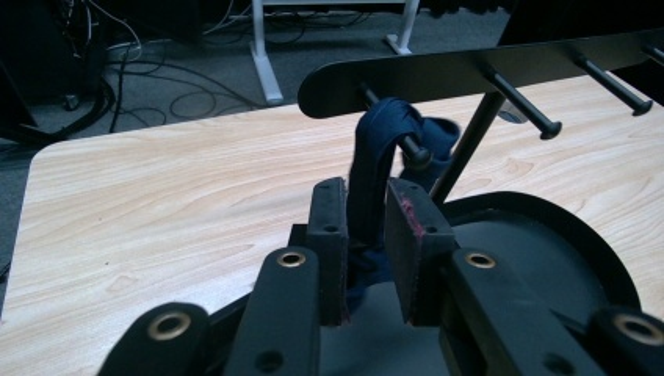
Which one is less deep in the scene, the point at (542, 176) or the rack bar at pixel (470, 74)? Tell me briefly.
The rack bar at pixel (470, 74) is closer.

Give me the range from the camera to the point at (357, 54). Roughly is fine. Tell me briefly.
About 68 inches from the camera.

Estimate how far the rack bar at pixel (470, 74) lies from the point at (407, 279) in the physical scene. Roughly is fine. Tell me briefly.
Around 4 inches, point to point.

